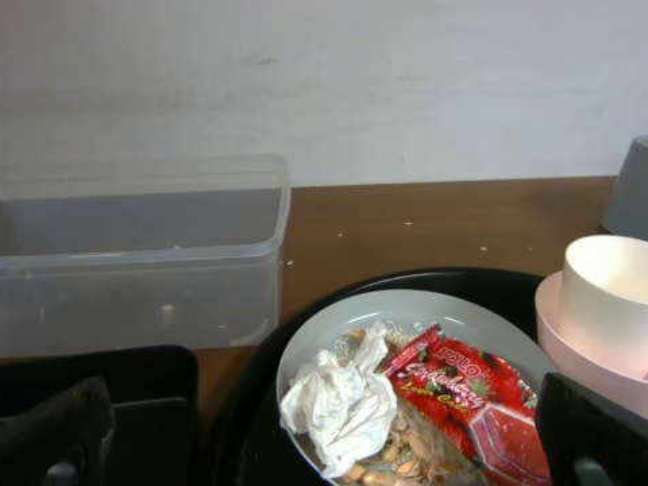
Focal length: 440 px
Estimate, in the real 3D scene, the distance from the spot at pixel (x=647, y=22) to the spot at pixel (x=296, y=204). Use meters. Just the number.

0.498

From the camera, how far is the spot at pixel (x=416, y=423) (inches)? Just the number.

10.2

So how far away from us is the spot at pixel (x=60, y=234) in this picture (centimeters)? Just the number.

47.6

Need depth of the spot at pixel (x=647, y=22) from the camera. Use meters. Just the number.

0.541

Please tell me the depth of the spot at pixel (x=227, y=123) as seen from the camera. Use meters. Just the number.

0.576

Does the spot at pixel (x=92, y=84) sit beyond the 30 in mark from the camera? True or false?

false

